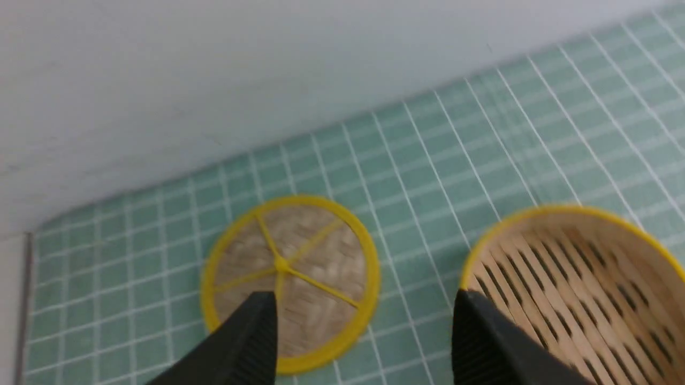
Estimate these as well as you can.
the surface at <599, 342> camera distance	0.49 m.
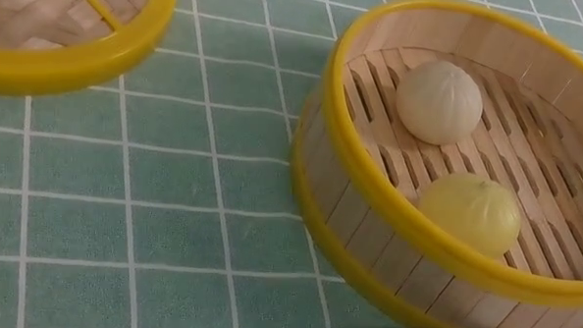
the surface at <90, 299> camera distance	0.41 m.
